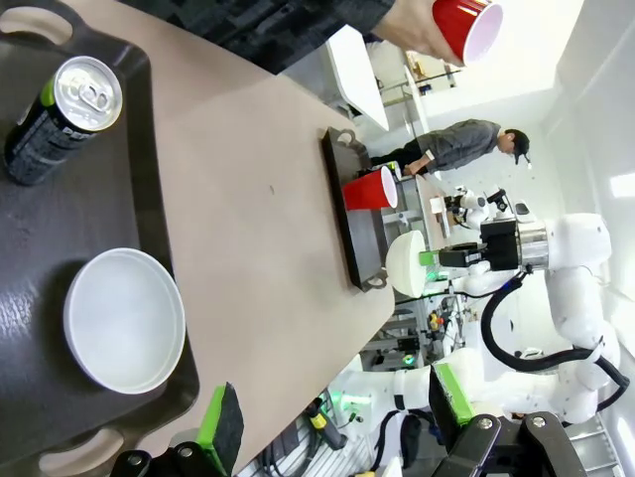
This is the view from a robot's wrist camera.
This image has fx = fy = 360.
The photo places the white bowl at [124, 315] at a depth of 30 cm.
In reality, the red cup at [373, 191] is 8 cm wide.
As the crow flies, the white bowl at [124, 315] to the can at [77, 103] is 19 cm.
